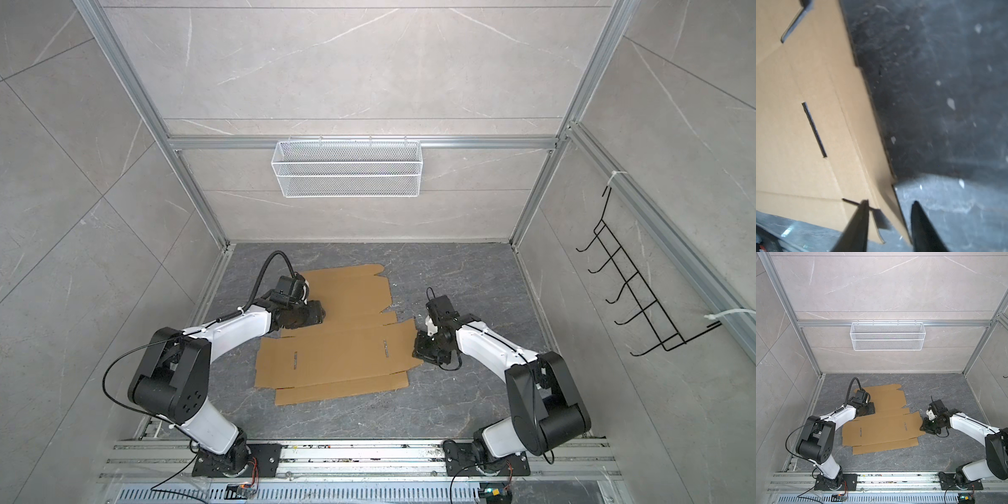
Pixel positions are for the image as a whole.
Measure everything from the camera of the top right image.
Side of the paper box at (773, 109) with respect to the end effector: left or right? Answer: left
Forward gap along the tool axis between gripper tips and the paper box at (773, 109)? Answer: 3.5 inches
